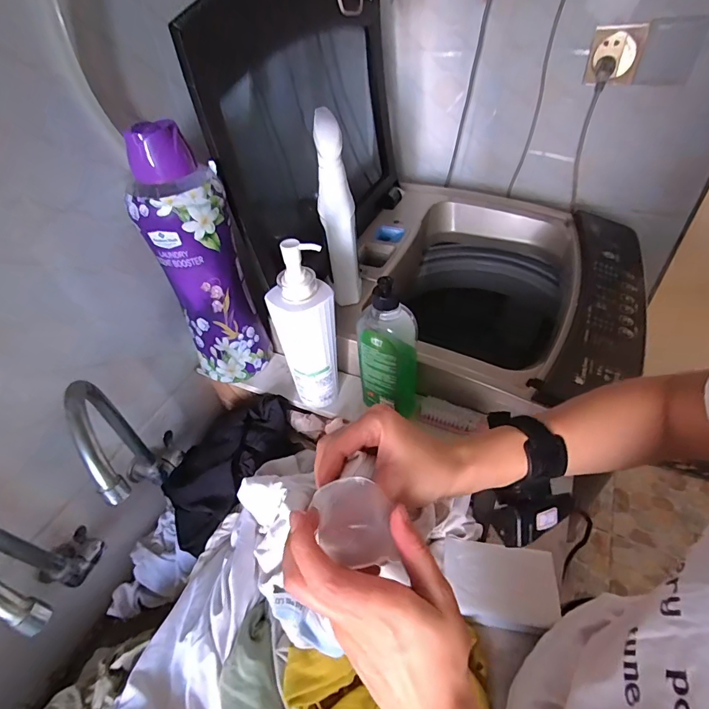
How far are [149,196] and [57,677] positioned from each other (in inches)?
26.51

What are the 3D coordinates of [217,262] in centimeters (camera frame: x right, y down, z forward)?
(-17.2, -11.5, 52.4)

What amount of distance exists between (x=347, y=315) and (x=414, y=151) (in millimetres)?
615

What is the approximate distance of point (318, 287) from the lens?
0.495 metres

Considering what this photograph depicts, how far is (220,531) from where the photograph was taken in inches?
21.25

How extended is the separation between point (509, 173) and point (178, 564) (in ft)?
3.487

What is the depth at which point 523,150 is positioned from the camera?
98.2cm

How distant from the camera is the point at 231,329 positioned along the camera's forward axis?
59.4 cm

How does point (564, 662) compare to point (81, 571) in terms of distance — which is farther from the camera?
point (81, 571)

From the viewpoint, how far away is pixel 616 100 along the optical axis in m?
0.828

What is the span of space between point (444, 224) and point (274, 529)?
75.2 cm

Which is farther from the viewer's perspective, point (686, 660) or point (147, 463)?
point (147, 463)

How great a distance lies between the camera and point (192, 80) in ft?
1.467

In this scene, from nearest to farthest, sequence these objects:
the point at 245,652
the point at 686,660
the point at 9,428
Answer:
the point at 686,660, the point at 245,652, the point at 9,428

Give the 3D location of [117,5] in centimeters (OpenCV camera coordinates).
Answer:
(-26.4, -38.9, 46.5)

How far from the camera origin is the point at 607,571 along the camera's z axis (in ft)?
4.088

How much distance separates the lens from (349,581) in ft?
0.726

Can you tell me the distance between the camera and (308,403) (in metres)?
0.603

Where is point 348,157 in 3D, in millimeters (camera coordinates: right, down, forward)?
(-15, -512, 1087)

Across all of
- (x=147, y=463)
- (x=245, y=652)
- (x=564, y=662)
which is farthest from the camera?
(x=147, y=463)

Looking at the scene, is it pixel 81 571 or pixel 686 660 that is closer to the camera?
pixel 686 660

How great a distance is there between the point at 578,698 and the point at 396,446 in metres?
0.174

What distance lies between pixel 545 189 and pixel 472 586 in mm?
967
